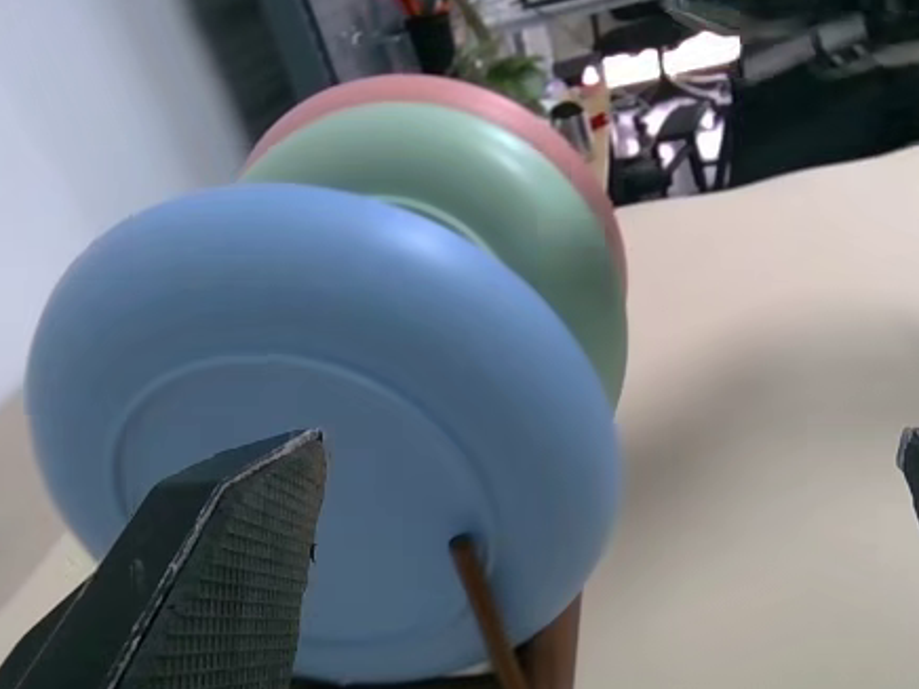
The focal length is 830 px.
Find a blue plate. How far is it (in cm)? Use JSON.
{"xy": [245, 312], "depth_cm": 19.9}
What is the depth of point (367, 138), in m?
0.27
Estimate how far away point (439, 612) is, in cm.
24.8
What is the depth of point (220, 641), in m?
0.07
